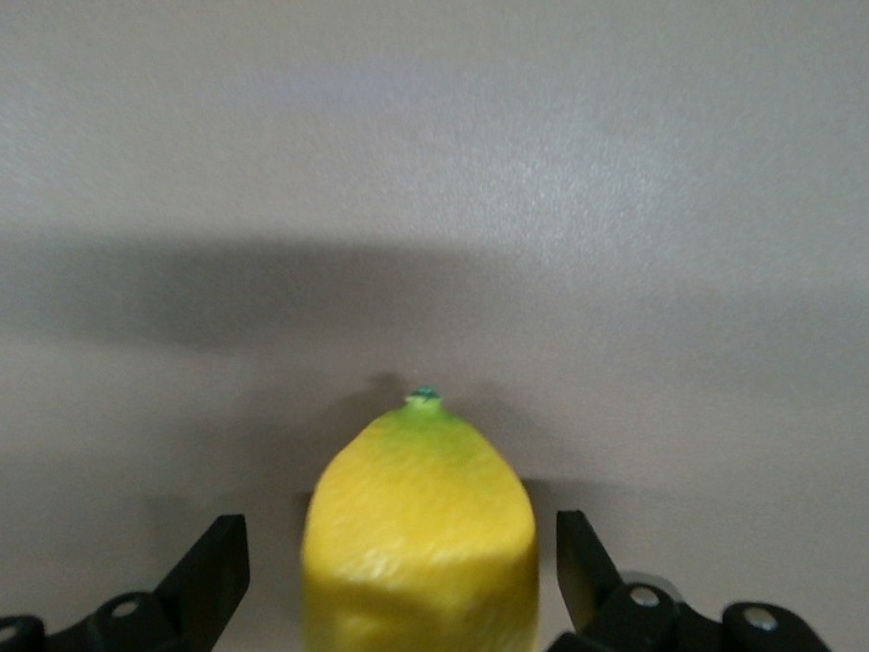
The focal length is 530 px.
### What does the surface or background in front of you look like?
It is a plain, slightly shiny grey surface with some shadows across it.

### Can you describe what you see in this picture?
A yellow lemon with a green tip sits between two black gripper fingers, against a plain grey background with soft shadows.

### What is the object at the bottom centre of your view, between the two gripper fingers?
A yellow lemon

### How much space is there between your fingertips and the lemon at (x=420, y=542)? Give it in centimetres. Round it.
6 cm.

